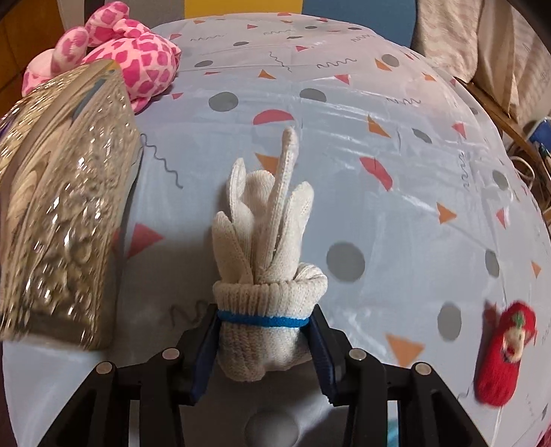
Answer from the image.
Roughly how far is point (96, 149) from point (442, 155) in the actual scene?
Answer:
323 mm.
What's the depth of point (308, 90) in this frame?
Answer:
242 mm.
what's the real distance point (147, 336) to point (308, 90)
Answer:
286 mm.
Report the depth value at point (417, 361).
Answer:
111 mm.
